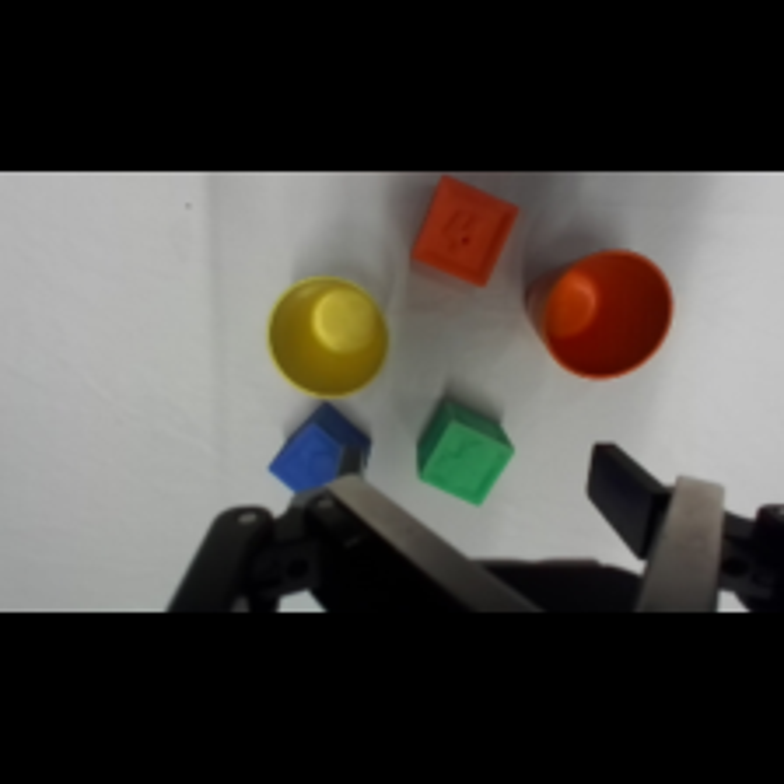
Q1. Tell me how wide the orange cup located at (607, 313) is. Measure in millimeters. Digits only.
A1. 99

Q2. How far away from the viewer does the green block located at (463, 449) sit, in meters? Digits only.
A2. 0.321

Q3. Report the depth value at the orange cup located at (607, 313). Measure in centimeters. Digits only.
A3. 32.3

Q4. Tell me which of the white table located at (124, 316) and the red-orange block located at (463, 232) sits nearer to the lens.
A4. red-orange block

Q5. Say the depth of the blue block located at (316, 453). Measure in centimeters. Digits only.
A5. 32.7

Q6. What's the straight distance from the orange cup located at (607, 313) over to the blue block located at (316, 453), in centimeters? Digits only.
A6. 24.7

